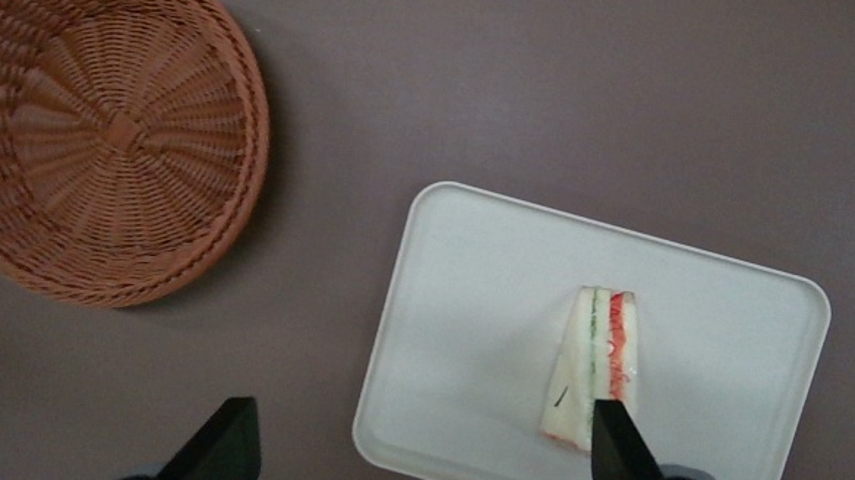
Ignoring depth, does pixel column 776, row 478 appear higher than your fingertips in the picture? no
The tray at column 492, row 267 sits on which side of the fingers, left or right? right
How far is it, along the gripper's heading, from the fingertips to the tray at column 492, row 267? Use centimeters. 34.0 centimeters
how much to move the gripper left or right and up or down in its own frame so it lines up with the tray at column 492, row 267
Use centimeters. right: 3.2 centimeters and down: 4.3 centimeters
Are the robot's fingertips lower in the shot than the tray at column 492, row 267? yes
